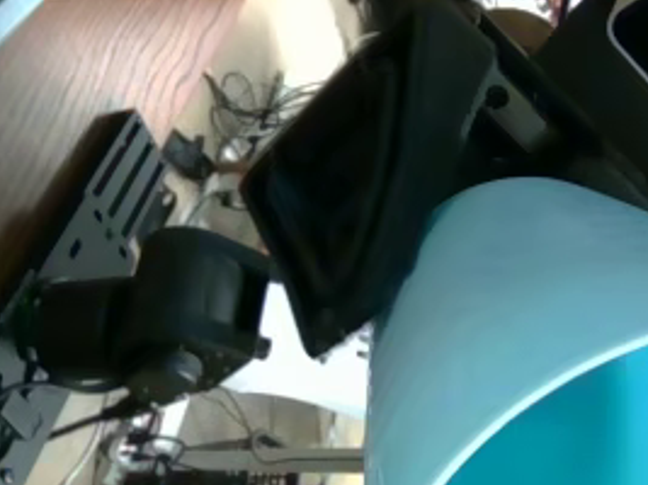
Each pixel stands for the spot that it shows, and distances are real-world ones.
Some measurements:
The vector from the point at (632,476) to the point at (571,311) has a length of 7 centimeters.
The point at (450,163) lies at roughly 15 centimeters from the camera.
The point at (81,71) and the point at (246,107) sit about 219 centimeters from each other.
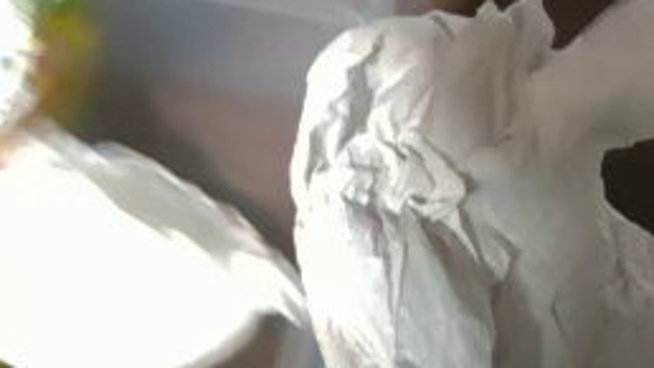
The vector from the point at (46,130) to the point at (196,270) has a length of 6 centimeters.
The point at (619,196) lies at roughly 25 centimeters from the camera.
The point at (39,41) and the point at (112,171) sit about 4 centimeters from each other.
